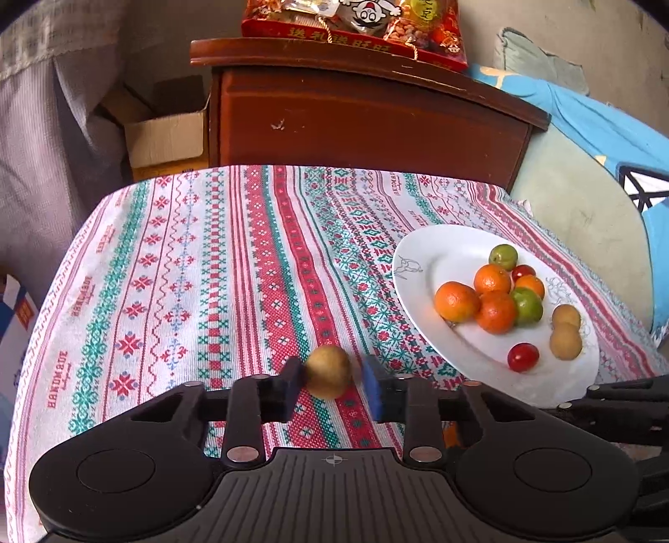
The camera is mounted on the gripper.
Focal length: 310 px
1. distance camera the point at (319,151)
about 332 mm
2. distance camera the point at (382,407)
about 101 mm
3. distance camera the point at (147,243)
about 233 mm
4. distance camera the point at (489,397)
about 84 mm
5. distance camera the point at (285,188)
about 317 mm
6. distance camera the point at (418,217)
about 326 mm
